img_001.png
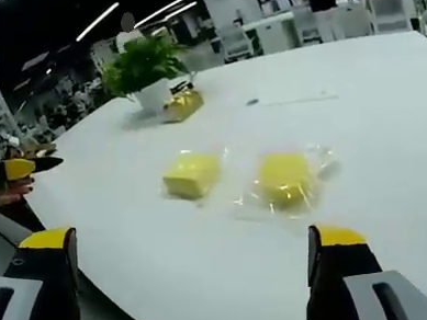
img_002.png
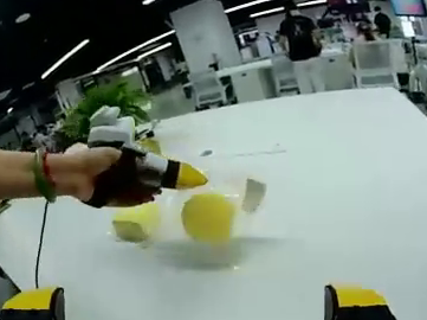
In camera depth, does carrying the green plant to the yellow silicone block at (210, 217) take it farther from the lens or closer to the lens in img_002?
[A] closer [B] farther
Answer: A
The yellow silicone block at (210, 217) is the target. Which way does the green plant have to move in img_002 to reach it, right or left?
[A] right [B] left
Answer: A
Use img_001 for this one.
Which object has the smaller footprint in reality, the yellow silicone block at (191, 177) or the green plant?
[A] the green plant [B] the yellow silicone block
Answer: B
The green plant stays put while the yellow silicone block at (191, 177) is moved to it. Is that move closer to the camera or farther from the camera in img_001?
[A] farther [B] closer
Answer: A
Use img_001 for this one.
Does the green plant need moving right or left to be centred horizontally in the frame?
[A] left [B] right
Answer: B
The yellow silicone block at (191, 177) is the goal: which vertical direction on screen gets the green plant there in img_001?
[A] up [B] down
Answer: B
